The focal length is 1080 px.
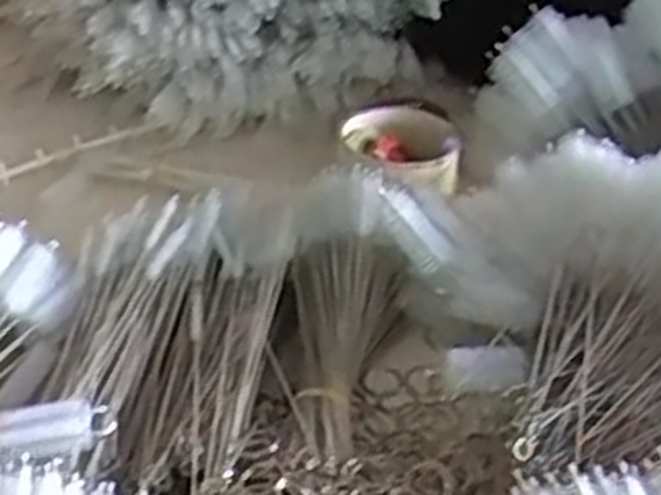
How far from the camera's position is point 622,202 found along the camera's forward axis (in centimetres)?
62.1

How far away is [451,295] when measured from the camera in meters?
0.612

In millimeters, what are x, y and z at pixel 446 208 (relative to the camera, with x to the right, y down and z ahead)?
(71, -24, 662)

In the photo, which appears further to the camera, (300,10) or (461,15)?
(461,15)

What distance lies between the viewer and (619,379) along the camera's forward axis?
574 mm

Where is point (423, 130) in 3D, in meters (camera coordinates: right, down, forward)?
(0.064, -0.080, 0.735)

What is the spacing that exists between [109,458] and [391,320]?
194 millimetres

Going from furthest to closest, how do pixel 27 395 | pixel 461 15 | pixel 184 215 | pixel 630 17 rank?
pixel 461 15 > pixel 630 17 > pixel 184 215 > pixel 27 395

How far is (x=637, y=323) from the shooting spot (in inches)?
22.80

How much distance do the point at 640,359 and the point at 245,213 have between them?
0.256 metres

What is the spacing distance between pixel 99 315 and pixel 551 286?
10.48 inches

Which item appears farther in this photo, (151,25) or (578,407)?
(151,25)

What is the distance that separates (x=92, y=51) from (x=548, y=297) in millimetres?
423

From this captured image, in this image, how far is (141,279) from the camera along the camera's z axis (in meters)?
0.658

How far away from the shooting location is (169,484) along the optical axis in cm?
56.6

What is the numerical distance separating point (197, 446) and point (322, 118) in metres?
0.355

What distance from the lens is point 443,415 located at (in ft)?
2.061

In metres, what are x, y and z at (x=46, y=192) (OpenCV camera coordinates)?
(-0.216, -0.042, 0.817)

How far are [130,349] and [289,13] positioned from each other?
367mm

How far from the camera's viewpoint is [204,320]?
2.090 ft

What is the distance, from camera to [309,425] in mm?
582

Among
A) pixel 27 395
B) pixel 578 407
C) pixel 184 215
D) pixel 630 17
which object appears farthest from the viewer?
pixel 630 17

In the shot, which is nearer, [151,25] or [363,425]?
[363,425]
